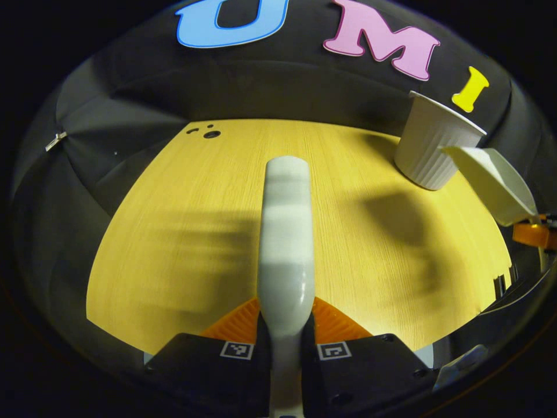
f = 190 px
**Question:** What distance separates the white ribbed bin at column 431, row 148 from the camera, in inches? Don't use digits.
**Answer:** Twelve inches.

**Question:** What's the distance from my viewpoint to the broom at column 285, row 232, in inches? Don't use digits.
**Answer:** Five inches.

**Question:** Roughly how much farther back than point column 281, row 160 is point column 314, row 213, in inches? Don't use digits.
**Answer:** Seven inches.

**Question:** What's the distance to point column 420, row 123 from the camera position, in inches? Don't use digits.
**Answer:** Twelve inches.

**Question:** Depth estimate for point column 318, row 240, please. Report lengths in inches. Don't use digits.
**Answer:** Eleven inches.

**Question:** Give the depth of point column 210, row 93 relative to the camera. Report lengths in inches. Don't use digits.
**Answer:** Eighteen inches.

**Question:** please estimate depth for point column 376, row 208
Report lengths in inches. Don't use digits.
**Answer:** Thirteen inches.

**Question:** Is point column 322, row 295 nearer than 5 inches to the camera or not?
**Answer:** Nope.

